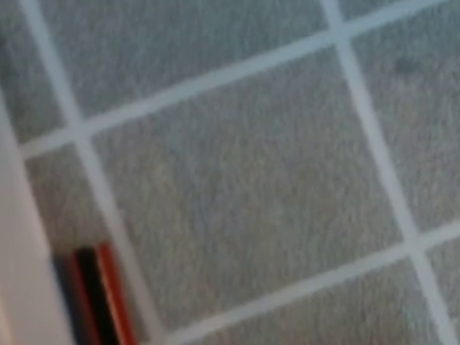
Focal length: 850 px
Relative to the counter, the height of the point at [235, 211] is 0.0 inches.
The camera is 5.8 inches above the counter.
